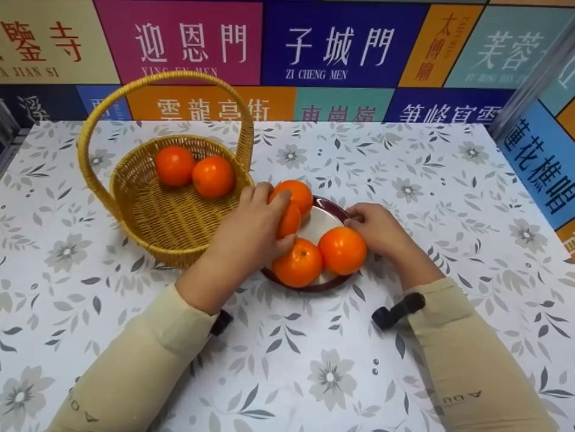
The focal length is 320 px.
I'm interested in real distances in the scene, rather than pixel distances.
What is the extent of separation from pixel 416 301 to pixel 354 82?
50.3 cm

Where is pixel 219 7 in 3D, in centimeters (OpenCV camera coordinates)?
(-12.6, -38.7, 58.3)

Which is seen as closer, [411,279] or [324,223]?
[411,279]

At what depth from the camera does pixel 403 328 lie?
20.07 inches

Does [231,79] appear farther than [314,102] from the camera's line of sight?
No

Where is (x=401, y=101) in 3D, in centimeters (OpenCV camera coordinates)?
(27.1, -27.3, 78.9)

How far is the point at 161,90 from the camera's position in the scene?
714 millimetres

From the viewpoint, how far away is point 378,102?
2.574 feet

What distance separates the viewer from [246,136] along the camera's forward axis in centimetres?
52.2

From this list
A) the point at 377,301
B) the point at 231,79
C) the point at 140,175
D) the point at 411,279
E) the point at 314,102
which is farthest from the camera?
the point at 314,102

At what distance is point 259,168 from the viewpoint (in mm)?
685

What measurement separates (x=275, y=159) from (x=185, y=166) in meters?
0.211

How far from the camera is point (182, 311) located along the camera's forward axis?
0.338m

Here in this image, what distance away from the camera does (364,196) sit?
669mm

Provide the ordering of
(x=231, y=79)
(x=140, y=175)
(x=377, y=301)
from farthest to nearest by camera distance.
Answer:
1. (x=231, y=79)
2. (x=140, y=175)
3. (x=377, y=301)

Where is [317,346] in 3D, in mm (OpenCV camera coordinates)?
(45, 195, 477)

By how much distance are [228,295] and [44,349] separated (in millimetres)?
306

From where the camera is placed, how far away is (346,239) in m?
0.507

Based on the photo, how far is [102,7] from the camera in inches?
22.00

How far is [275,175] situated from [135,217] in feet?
0.967

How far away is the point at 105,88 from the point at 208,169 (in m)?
0.364

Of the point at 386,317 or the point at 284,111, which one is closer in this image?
the point at 386,317

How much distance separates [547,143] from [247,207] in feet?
2.372
